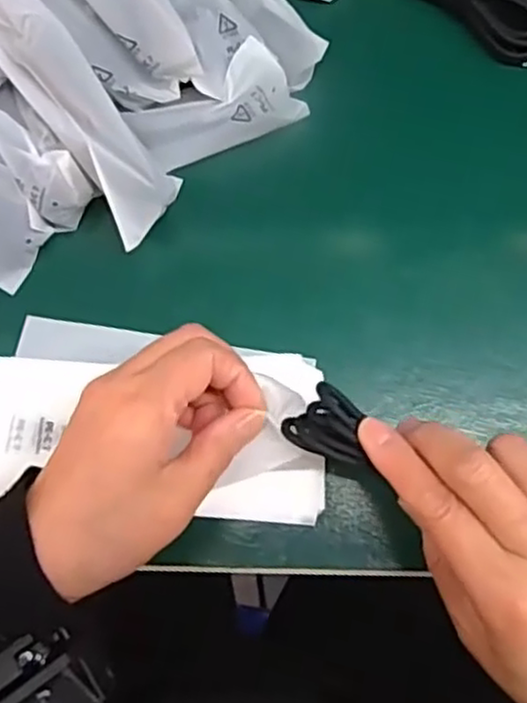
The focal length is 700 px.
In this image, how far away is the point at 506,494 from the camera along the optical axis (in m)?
0.269

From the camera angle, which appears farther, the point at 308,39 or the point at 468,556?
the point at 308,39

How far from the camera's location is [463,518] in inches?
10.87

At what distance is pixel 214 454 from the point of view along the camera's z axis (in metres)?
0.311

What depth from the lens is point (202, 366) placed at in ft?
1.001

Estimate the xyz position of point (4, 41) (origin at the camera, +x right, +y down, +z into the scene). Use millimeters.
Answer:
(-134, -160, 349)

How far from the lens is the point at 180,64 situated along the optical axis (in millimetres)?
342

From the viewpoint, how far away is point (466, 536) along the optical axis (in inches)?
10.79

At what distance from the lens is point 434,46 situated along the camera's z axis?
0.417 meters

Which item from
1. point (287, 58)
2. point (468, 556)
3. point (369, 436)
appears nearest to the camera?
point (468, 556)

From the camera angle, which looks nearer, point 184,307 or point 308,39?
point 308,39

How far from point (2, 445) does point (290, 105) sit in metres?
0.238

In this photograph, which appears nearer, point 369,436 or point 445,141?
point 369,436

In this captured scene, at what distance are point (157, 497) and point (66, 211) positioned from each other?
0.180 metres

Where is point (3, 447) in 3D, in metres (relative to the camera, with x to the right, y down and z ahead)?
(-0.129, 0.046, 0.362)

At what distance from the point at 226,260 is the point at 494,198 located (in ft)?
0.550

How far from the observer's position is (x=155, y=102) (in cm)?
38.4

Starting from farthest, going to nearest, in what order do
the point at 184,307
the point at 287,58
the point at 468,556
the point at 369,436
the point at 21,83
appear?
the point at 184,307 → the point at 287,58 → the point at 21,83 → the point at 369,436 → the point at 468,556

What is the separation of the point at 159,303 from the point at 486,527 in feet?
0.775

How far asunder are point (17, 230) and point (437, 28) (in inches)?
11.05

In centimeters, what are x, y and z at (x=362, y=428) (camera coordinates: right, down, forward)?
(4.3, 3.2, 30.6)

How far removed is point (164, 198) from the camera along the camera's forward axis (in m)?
0.376

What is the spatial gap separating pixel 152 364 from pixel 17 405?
0.102m
